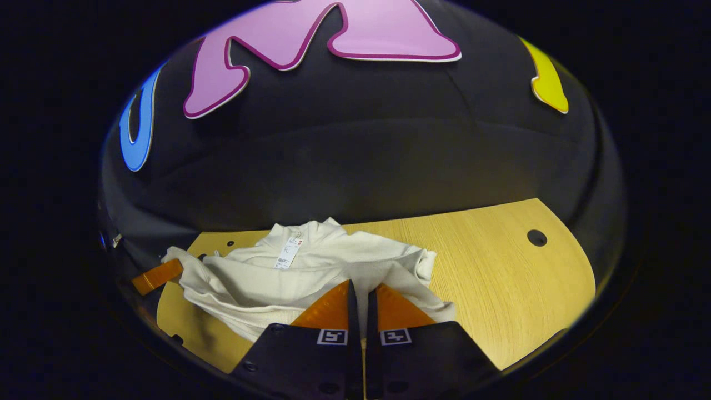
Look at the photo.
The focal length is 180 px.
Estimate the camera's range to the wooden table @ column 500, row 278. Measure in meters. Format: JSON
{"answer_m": 0.202}
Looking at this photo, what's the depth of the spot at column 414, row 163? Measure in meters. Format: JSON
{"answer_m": 0.255}
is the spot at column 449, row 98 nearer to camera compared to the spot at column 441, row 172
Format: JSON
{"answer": true}
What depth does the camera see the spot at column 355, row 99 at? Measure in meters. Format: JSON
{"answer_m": 0.174}
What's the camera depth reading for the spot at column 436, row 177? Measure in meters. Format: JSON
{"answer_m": 0.280}
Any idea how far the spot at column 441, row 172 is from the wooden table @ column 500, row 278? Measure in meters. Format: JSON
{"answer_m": 0.234}
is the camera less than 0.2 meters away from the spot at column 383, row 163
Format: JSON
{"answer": false}
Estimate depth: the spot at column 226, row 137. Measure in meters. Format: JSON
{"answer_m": 0.192}
